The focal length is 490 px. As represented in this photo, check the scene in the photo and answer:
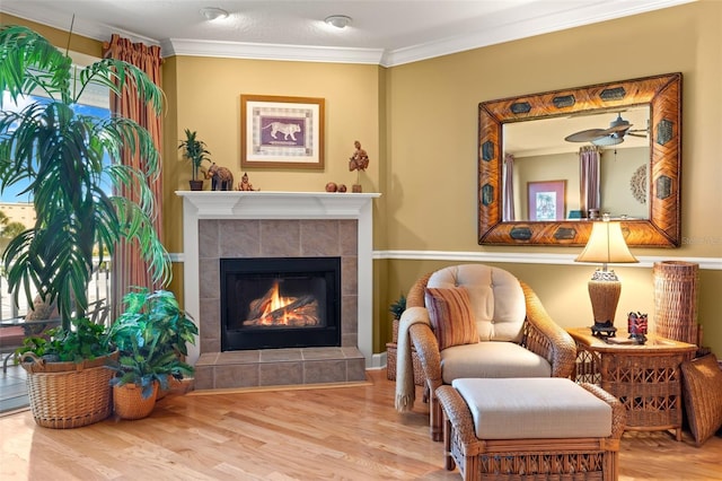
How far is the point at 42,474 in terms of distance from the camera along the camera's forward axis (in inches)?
91.3

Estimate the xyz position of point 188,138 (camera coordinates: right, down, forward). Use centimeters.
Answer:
(-131, -78, 370)

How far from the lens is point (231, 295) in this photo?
12.8ft

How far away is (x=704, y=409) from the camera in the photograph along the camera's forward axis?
269 centimetres

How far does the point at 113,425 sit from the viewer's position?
2918mm

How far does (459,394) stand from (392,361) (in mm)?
1620

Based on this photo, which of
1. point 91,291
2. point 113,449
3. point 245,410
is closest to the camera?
point 113,449

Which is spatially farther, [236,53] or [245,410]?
[236,53]

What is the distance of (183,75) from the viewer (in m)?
3.80

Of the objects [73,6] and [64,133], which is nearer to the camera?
[64,133]

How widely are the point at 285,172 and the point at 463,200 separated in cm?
144

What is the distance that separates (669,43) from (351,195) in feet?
7.69

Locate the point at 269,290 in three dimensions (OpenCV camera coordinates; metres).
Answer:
(-0.76, 0.41, 4.01)

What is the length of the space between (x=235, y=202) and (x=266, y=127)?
0.69m

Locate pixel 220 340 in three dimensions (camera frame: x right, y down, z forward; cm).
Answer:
(-112, 80, 388)

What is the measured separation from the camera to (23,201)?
3.29 meters

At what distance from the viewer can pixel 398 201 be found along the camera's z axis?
4.13m

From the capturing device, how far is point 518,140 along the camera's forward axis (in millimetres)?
3605

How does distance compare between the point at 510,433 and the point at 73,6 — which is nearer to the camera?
the point at 510,433

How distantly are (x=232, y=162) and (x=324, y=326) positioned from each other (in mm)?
1533

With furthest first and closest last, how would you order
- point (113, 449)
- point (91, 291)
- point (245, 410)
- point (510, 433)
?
point (91, 291) > point (245, 410) > point (113, 449) > point (510, 433)

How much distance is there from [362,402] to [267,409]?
63cm

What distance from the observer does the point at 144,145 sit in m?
3.07
